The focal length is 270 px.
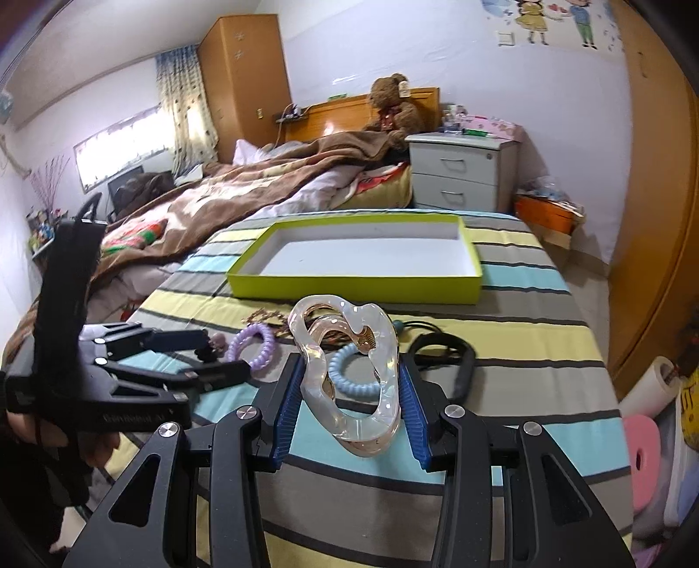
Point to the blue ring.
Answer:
[350,372]

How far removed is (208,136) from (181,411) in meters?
2.942

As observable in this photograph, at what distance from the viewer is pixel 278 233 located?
0.404 meters

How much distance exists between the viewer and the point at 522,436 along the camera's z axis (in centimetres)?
5.7

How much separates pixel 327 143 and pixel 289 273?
3.662 feet

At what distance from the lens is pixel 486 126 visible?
93.7 cm

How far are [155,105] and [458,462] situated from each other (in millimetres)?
3205

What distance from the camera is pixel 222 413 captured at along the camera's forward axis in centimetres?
18.2

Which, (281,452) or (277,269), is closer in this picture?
(281,452)

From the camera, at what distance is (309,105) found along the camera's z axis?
183.5 centimetres

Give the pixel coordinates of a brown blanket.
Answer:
[227,188]

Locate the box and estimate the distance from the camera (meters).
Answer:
(350, 286), 0.261 meters

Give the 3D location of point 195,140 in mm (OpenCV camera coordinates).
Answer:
(-1556, -1566, 2110)

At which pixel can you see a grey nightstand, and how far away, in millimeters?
[463,175], 896 millimeters

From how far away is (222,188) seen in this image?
1.233 m

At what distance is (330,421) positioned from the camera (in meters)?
0.094

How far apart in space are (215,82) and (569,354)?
9.464 feet

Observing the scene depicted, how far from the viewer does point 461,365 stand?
17.9 centimetres

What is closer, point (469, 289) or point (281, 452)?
point (281, 452)

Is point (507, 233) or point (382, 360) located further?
point (507, 233)

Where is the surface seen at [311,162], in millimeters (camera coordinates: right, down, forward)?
(-165, -593, 1111)
